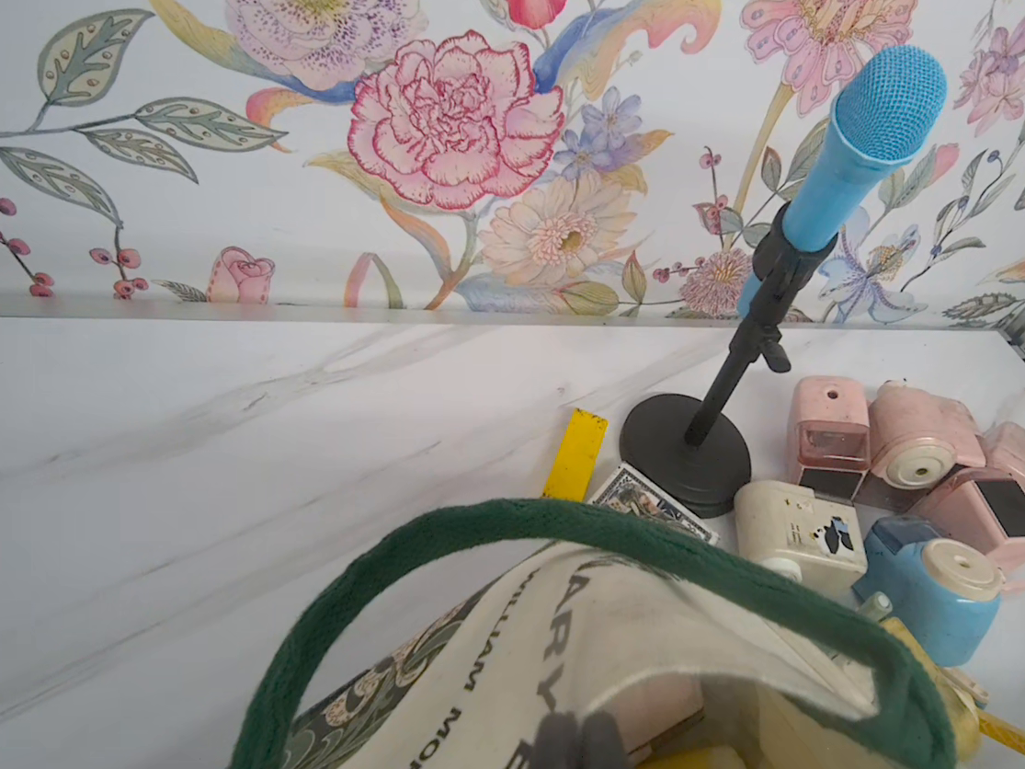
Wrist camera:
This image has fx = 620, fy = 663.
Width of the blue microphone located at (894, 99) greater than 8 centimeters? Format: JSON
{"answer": false}

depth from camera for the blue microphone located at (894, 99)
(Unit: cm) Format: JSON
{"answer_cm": 28.5}

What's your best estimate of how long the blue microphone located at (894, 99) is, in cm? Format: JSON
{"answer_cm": 11.6}

